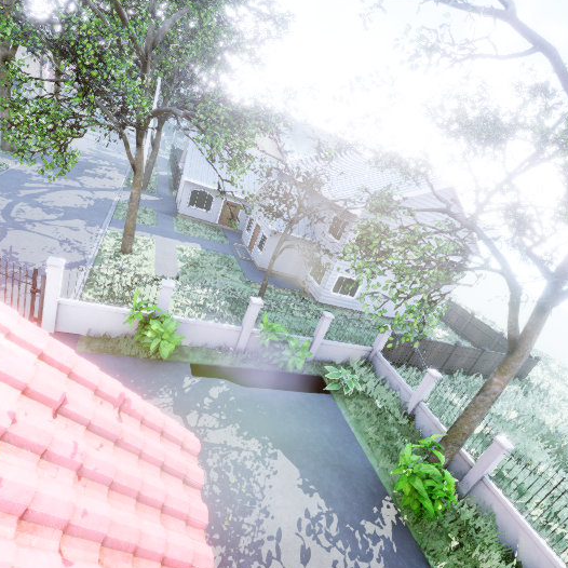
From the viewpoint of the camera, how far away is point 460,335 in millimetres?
26039

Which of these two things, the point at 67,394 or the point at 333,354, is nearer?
the point at 67,394

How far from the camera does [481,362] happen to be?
19.6 m

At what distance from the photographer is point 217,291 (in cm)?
1766

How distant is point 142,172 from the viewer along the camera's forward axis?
17.3 meters

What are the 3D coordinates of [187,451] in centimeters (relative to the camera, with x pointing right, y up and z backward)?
(-146, -255, -506)

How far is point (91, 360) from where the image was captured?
427 inches

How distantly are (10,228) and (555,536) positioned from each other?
24892mm

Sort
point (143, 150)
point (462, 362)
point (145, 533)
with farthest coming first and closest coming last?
point (462, 362)
point (143, 150)
point (145, 533)

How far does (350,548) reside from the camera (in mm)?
8144

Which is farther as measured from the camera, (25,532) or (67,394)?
(67,394)

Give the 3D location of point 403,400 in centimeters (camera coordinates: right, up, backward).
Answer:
(500, -490, -1418)

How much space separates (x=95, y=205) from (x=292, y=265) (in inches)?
557

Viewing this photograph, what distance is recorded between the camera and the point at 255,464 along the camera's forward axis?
9.41 metres

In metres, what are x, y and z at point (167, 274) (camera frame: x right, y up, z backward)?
(-6.14, 0.42, -18.35)

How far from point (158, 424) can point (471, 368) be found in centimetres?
1957

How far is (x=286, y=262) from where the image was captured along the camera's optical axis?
23954 mm

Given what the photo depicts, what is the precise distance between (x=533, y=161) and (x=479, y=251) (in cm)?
1778

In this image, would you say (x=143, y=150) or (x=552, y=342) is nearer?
(x=143, y=150)

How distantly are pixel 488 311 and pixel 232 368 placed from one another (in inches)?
1516

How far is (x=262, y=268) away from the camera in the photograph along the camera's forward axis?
23.6 metres

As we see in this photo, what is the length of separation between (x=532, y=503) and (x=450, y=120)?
25736 mm

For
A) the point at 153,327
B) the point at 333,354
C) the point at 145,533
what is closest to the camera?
the point at 145,533
